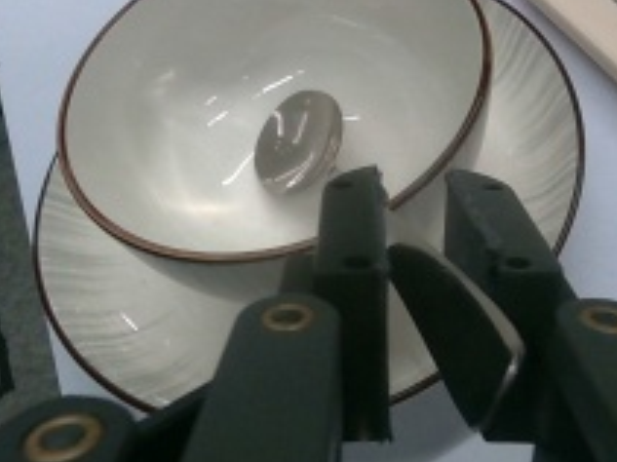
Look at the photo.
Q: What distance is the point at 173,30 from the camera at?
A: 20 centimeters
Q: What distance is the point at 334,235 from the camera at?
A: 9 centimeters
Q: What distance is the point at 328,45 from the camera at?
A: 21 centimeters
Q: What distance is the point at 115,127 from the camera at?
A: 19 centimeters
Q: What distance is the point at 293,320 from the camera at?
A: 8 centimeters
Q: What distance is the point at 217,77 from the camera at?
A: 21 centimeters
